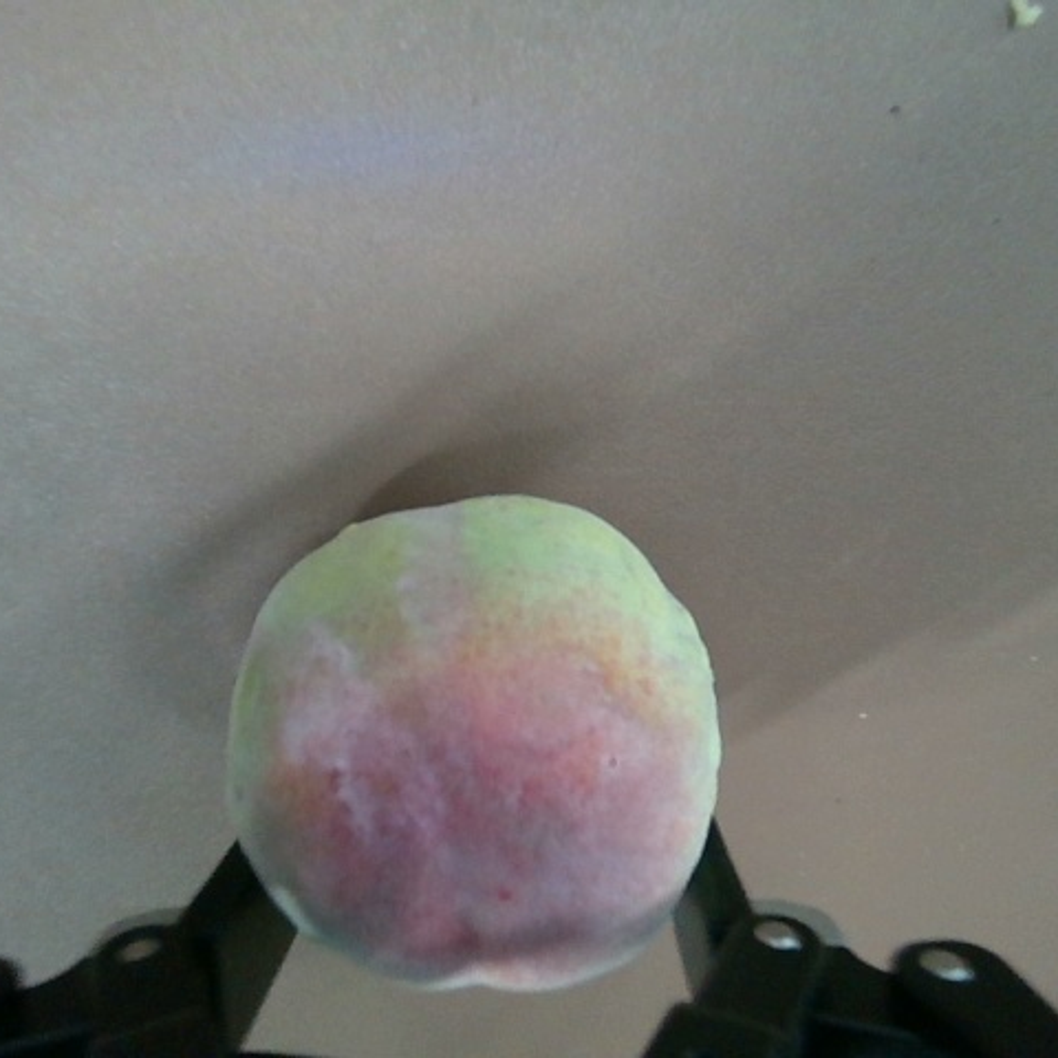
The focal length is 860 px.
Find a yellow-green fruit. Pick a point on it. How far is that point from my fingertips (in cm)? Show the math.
Where the fingertips would meet: at (482, 843), depth ~ 16.4 cm
Yellow-green fruit: at (477, 732), depth ~ 10.7 cm
Forward = object depth - fingertip depth = 10.7 - 16.4 = -5.7 cm
Right of the fingertips ~ 0.3 cm
Down from the fingertips ~ -3.5 cm
Straight-line distance = sqrt(forward**2 + right**2 + down**2) = sqrt((-5.7)**2 + 0.3**2 + (-3.5)**2) = 6.7 cm
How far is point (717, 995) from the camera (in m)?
0.094
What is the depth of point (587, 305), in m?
0.144
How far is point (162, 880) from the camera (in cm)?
17.9
